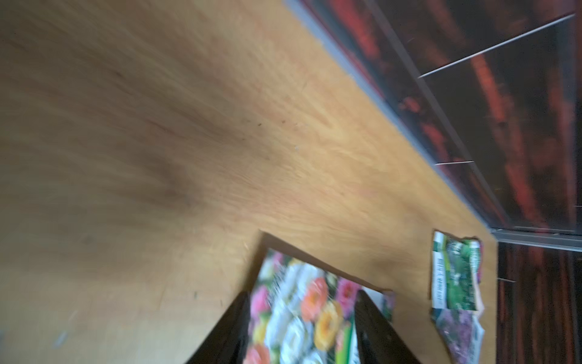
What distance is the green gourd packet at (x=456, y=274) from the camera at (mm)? Depth: 396mm.
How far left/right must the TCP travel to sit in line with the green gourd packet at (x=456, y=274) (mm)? 307mm to the right, roughly.
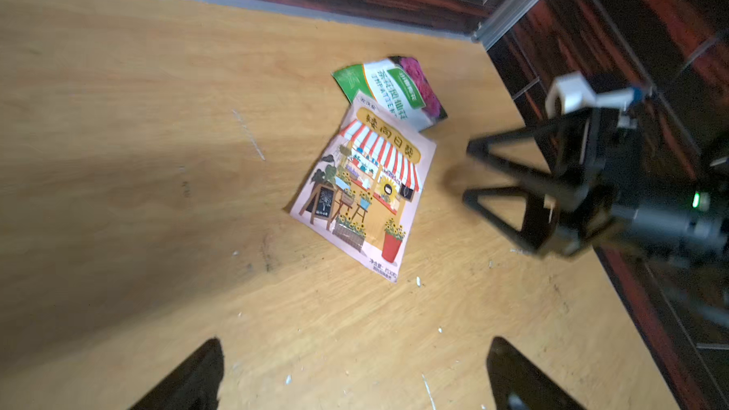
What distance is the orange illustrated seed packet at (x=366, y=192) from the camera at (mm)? Depth: 273mm.
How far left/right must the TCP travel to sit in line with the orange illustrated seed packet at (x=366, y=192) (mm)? 16mm to the right, roughly.
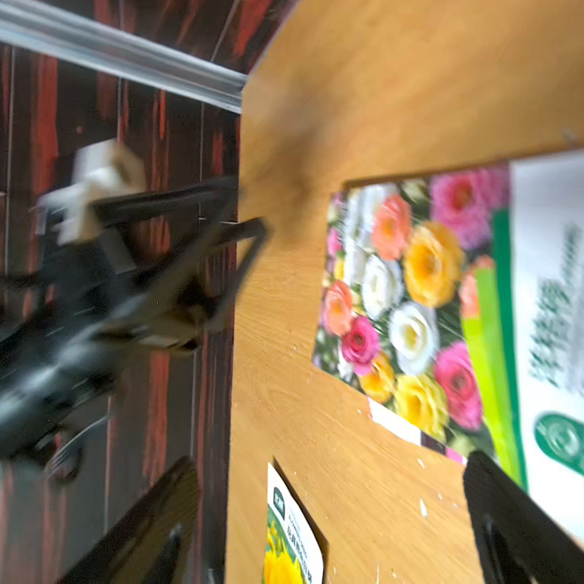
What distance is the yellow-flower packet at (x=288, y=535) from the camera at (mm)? Depth: 304mm.
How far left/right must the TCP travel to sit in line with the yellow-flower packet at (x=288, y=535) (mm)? 32mm to the left, roughly.
